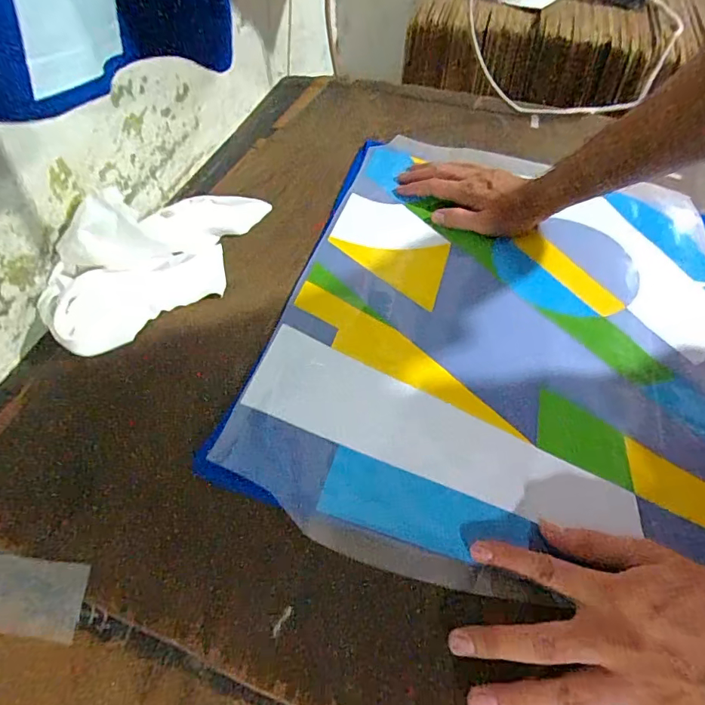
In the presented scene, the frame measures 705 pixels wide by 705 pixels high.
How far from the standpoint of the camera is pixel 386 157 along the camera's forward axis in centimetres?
59.6

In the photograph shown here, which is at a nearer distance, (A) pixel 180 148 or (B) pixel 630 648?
(B) pixel 630 648

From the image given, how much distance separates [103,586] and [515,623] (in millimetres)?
267

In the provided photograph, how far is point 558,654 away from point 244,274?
41.1 centimetres

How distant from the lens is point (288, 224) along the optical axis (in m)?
0.533

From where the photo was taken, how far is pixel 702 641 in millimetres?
251

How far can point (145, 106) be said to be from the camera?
48.0 cm

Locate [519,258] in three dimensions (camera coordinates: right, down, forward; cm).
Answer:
(18.4, -10.3, 49.6)

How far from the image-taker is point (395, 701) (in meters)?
0.266

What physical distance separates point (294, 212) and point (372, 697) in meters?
0.473

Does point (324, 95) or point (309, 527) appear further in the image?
point (324, 95)

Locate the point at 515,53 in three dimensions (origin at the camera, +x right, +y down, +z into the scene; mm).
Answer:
(283, -521, 786)

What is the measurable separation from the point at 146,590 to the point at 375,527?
159 mm

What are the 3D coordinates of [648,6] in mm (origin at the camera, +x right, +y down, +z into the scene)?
(528, -618, 806)

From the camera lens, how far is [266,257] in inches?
19.55

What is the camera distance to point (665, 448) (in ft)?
1.214

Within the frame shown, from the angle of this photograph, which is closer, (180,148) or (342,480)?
(342,480)

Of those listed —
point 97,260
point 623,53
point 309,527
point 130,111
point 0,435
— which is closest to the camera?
point 309,527

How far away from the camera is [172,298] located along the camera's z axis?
1.470ft

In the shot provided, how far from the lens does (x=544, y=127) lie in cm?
65.9

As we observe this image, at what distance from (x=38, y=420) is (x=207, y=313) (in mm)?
166

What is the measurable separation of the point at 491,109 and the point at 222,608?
28.99 inches

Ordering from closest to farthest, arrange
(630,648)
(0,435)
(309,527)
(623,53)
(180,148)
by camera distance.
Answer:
(630,648) < (309,527) < (0,435) < (180,148) < (623,53)
